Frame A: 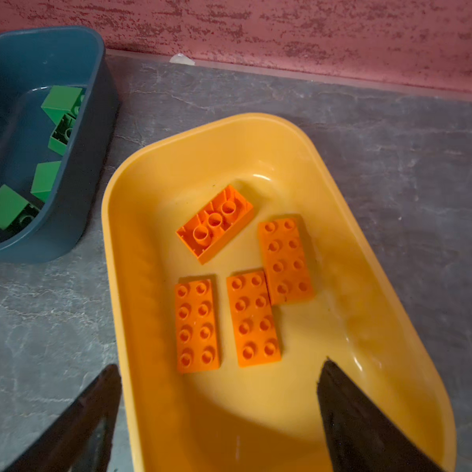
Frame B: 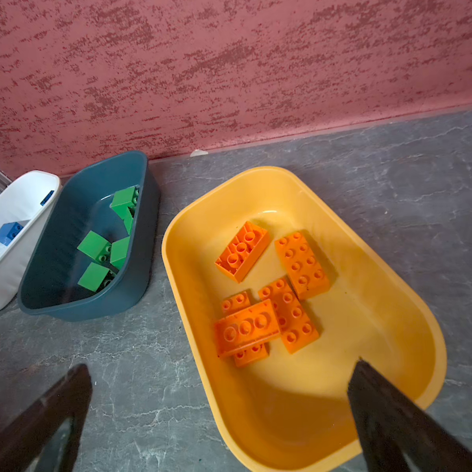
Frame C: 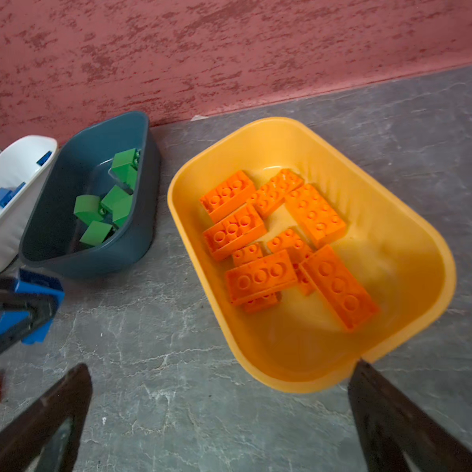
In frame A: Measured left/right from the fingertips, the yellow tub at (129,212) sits seven centimetres to the left.
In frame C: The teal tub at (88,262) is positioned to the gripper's left.
